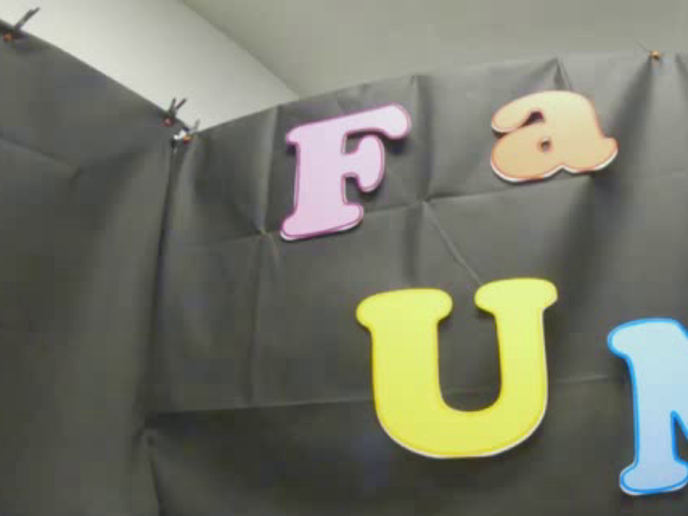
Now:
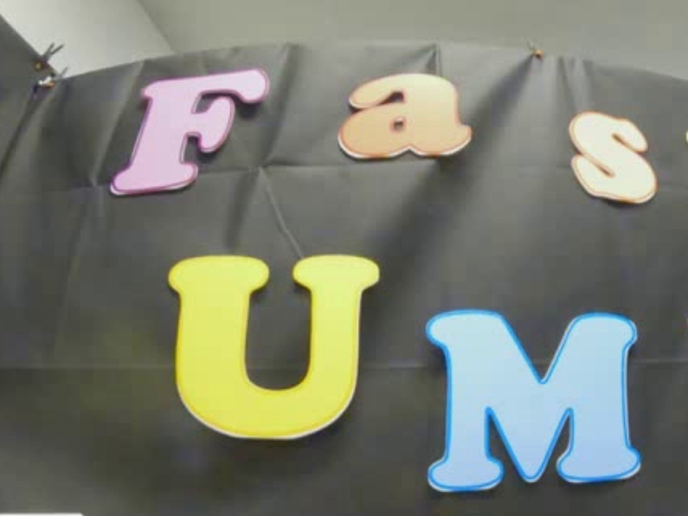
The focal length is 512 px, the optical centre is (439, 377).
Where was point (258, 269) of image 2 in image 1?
[441, 299]
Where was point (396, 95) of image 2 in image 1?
[535, 115]
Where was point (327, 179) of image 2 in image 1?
[489, 206]
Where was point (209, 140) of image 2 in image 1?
[367, 179]
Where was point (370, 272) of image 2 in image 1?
[549, 292]
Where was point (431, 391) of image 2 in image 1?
[618, 400]
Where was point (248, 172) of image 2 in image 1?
[412, 207]
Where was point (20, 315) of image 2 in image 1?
[210, 359]
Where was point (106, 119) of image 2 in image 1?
[258, 168]
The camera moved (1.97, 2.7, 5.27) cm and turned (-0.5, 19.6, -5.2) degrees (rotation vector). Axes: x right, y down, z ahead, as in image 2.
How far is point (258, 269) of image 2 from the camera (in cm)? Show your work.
Same point in image 1: (441, 299)
Lens distortion: too large to triangulate
Depth ≈ 83.7 cm
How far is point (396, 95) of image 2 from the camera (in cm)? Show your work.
Same point in image 1: (535, 115)
Lens distortion: too large to triangulate
Depth ≈ 94.4 cm
